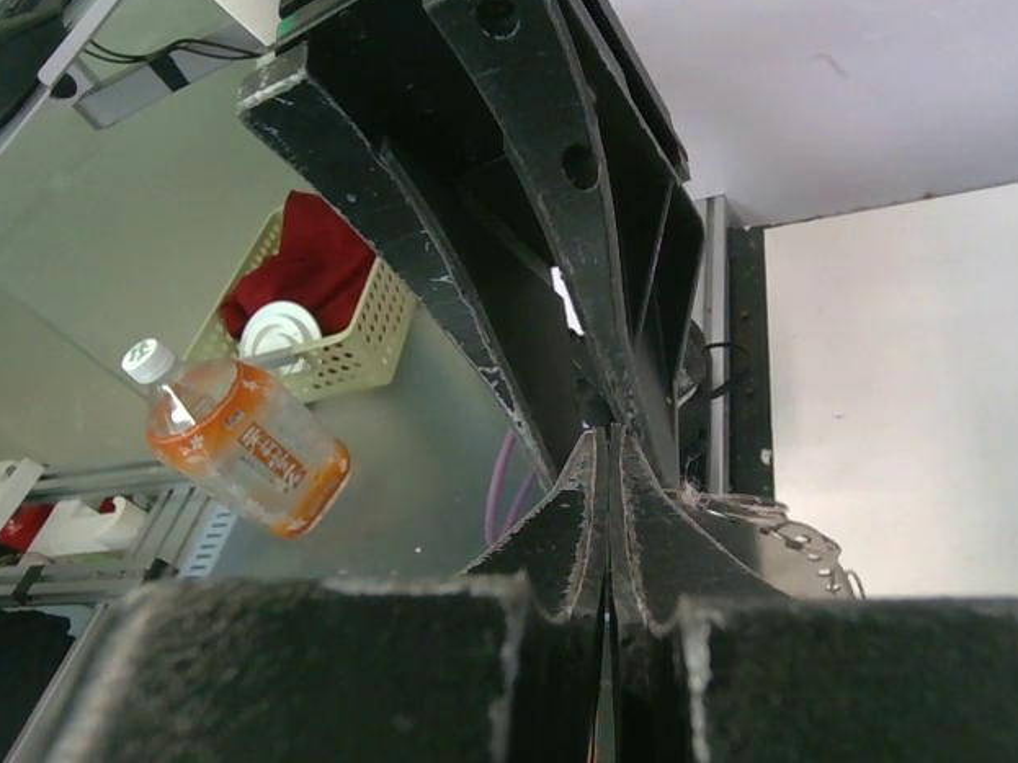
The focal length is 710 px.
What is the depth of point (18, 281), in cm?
124.7
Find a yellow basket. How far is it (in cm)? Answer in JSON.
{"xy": [352, 358], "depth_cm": 67.8}
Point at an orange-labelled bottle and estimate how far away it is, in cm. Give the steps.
Position in the image: (236, 435)
Edge pixels: (126, 356), (334, 499)
Size in pixels = √((334 − 126)² + (499 − 356)²) = 252 px
Real size ≈ 19.5 cm
Distance = focal length × real size ÷ size in pixels = 710 × 19.5 ÷ 252 = 54.9 cm
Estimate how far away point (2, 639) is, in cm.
66.7
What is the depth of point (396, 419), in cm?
67.3
